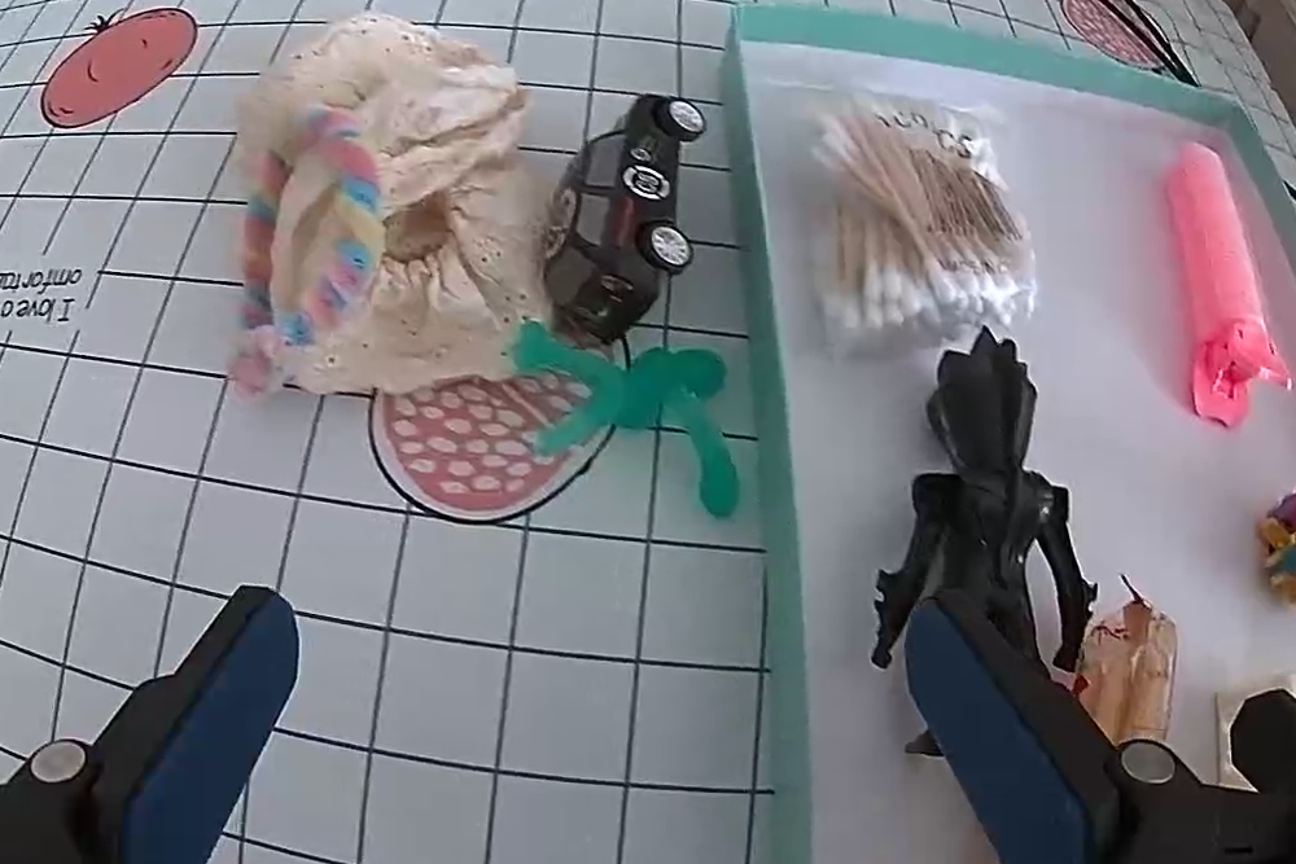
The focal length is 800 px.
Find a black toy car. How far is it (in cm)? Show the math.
Location: (627, 211)
Opposite edges: (554, 209), (677, 225)
Size in pixels = √((677 − 554)² + (225 − 209)²) = 124 px
Physical size ≈ 3.0 cm
Distance = focal length × physical size / size in pixels = 800 × 3.0 / 124 = 19.4 cm
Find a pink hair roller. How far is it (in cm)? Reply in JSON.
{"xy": [1217, 277], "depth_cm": 20.4}
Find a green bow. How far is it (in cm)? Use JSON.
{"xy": [646, 407], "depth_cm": 19.0}
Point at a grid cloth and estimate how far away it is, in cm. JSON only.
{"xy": [81, 394], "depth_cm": 19.7}
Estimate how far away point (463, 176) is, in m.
0.197
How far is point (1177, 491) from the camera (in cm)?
19.3
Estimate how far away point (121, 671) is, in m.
0.165
